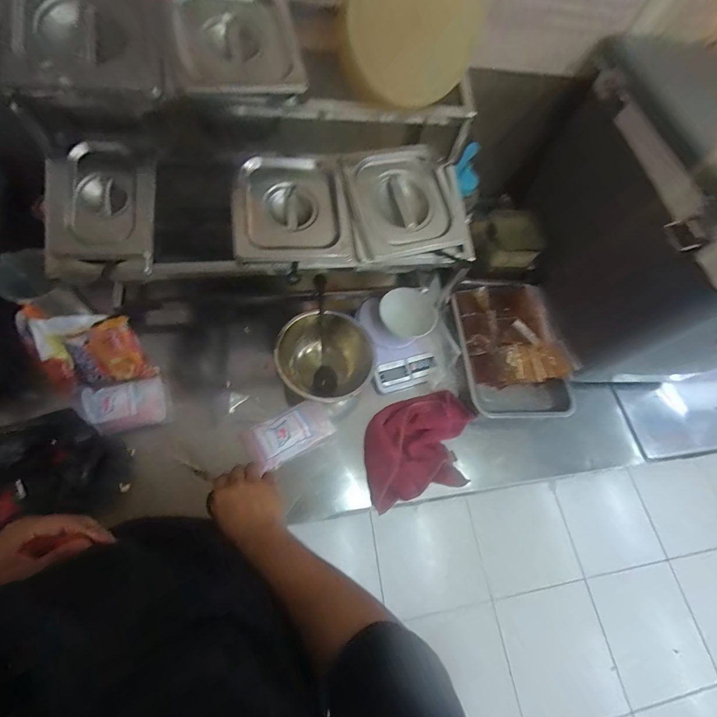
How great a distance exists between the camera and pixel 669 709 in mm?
1249

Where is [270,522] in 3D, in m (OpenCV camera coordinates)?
(-0.115, 0.215, 0.463)

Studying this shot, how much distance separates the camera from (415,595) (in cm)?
133.6

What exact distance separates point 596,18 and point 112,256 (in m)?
0.839

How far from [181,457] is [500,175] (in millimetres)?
867

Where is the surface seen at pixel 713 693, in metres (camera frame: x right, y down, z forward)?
(1.254, 1.184, 1.250)

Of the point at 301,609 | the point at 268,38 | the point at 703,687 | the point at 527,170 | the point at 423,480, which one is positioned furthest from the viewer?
the point at 703,687

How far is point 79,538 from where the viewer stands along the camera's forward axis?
35.4 cm

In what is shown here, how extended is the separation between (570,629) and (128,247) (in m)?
1.792

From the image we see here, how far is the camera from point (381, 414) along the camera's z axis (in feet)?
2.059

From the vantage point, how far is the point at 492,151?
743 mm

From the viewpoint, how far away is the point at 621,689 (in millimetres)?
1220

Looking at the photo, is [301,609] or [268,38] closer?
[301,609]

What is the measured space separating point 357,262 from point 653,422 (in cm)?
72.9

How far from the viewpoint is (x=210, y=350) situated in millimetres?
770

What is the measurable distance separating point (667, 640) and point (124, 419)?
1.956 metres

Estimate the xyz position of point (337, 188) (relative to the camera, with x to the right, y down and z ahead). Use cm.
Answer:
(-3.1, -25.3, 52.6)

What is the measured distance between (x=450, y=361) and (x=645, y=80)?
0.621 metres

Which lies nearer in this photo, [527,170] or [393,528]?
[527,170]

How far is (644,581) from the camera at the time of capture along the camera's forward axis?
138.3 cm

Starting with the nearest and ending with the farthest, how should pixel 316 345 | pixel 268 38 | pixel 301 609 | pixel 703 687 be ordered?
pixel 301 609 → pixel 268 38 → pixel 316 345 → pixel 703 687

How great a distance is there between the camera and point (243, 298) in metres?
0.661

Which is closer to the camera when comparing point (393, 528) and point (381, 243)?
point (381, 243)
